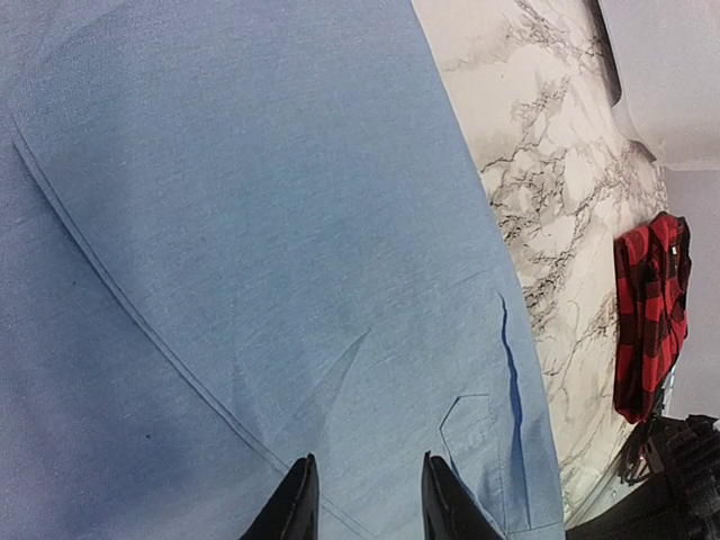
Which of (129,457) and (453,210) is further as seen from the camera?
(453,210)

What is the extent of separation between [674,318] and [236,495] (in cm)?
49.8

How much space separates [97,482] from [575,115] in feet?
1.307

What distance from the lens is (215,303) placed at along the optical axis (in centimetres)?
12.4

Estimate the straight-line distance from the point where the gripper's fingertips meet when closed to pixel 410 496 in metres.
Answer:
0.102

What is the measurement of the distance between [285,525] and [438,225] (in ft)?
0.483

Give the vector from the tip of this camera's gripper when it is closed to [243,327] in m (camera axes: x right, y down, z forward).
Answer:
(-0.045, -0.035, 0.036)

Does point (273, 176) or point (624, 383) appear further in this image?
point (624, 383)

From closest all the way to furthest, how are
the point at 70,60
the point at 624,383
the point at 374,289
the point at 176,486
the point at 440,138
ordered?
the point at 70,60, the point at 176,486, the point at 374,289, the point at 440,138, the point at 624,383

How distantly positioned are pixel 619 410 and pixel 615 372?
44 millimetres

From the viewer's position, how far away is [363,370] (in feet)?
0.513

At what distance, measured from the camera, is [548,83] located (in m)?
0.255

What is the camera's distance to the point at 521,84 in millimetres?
231

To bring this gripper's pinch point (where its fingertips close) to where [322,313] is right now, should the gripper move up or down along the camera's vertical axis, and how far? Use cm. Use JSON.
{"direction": "up", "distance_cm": 3.9}

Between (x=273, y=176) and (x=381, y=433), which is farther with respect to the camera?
(x=381, y=433)

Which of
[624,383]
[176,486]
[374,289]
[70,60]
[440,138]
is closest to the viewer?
[70,60]

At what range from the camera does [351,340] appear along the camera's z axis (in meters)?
0.153

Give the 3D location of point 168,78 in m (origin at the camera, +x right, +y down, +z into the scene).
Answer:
(-0.070, -0.071, 0.109)

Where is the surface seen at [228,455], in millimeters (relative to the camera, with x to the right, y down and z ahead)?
(-52, 67, 126)

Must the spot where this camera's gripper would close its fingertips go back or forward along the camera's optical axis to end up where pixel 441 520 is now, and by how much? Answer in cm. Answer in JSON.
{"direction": "back", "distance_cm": 2.5}

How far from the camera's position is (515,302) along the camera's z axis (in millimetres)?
219

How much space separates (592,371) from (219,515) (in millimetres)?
317

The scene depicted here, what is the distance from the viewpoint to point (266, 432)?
134 mm

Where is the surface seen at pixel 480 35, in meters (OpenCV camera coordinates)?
(0.075, -0.160, 0.208)

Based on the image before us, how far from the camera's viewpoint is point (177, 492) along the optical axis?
0.115 metres

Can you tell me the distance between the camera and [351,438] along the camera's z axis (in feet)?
0.504

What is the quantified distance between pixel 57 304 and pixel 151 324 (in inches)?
1.34
